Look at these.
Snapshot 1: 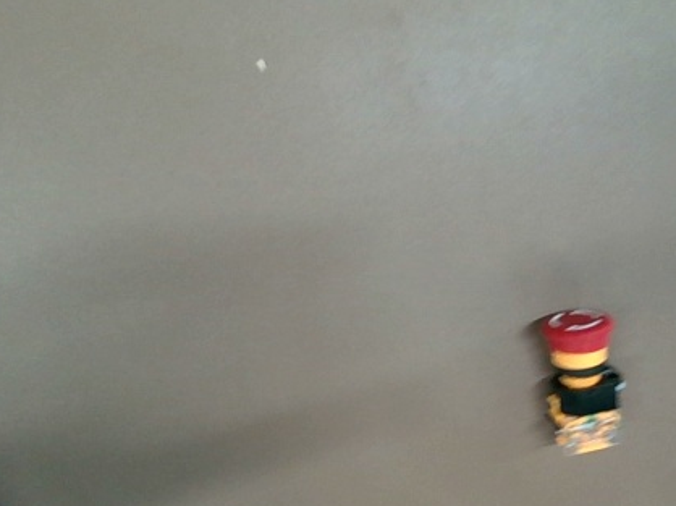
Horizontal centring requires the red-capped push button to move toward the left.
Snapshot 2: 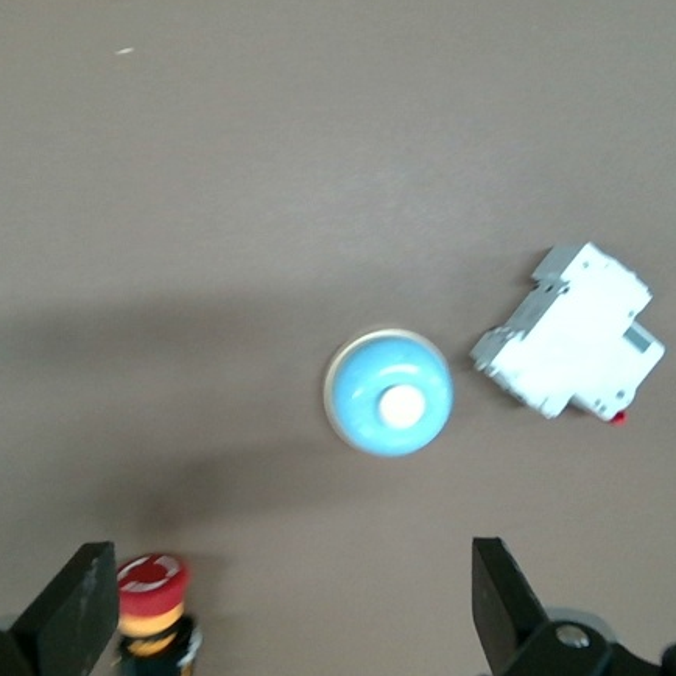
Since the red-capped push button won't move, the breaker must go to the left in the image to meet it.
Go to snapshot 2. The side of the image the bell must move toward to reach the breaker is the right.
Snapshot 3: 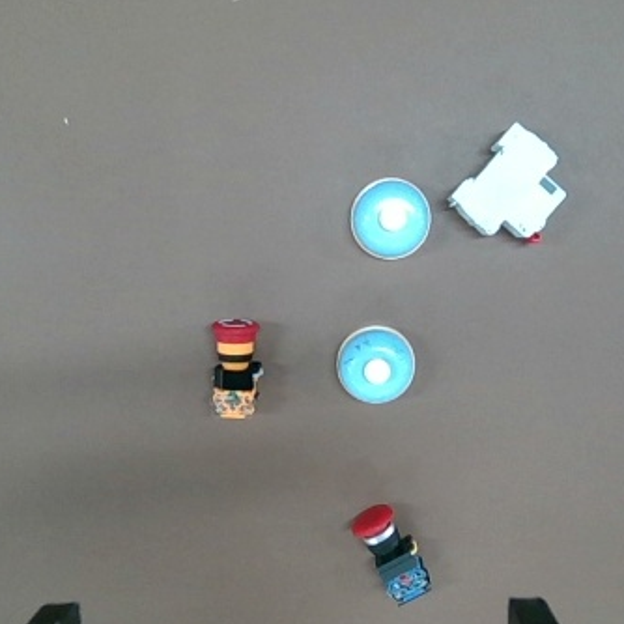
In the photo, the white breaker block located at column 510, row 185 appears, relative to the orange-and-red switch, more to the right.
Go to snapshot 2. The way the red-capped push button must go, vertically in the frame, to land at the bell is up.
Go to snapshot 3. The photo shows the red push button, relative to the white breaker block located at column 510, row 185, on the left.
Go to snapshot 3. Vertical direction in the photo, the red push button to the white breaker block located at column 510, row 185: up.
